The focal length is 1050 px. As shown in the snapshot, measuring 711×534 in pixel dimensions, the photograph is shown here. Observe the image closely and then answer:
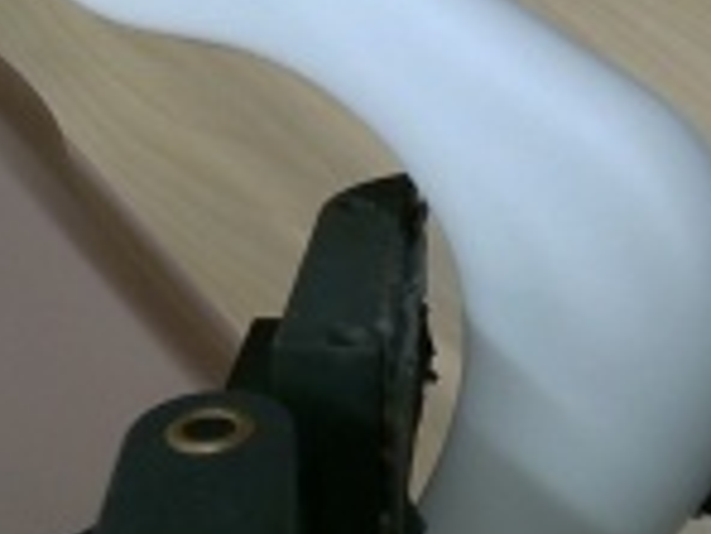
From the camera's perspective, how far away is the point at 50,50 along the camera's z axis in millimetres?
468

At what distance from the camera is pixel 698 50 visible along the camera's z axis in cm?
37.2

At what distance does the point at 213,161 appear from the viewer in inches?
16.27

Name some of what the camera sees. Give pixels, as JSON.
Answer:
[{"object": "white curved plastic carry handle", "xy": [574, 324]}]

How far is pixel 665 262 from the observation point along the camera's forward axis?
0.076m

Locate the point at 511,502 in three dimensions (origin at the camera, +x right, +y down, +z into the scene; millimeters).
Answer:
(13, 19, 86)

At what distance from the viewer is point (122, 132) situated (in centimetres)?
43.4

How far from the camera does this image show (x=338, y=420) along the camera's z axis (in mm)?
78

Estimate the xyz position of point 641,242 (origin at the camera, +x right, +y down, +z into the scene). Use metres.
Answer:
(0.021, -0.002, 0.076)

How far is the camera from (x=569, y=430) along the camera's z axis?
0.268 ft

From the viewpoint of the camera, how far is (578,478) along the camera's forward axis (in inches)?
3.26

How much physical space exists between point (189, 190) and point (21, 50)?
4.88 inches
